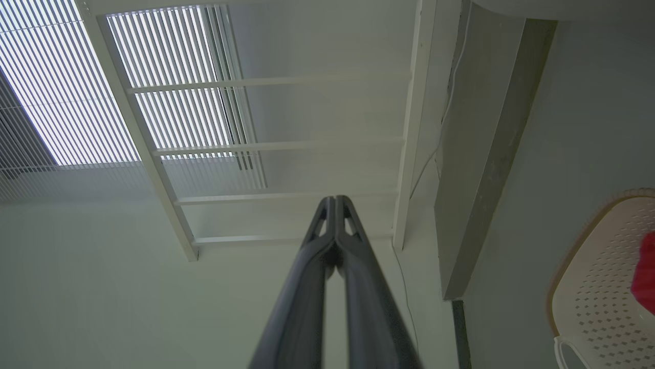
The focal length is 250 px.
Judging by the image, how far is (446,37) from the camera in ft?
2.451

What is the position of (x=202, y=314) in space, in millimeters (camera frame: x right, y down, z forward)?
(-499, 522, 989)

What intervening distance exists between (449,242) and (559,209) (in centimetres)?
39.7

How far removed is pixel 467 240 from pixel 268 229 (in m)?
0.749

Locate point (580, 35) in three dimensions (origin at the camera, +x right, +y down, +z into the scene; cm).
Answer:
(45.2, -26.7, 41.7)

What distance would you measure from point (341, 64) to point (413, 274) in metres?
0.852

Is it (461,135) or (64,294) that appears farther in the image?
(64,294)

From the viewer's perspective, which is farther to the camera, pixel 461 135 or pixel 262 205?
pixel 262 205

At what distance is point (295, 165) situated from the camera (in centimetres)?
105.7

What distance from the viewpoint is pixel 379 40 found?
845mm

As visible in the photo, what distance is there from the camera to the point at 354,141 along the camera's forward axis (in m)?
1.002

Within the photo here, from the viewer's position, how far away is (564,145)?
47.1 centimetres

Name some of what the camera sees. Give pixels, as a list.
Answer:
- basket [593,286]

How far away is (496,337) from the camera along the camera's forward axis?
0.712 metres

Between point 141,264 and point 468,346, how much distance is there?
4.410ft

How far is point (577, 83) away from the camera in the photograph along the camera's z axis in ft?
1.424

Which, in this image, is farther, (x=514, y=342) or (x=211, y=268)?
(x=211, y=268)

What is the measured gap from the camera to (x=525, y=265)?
58.9 cm
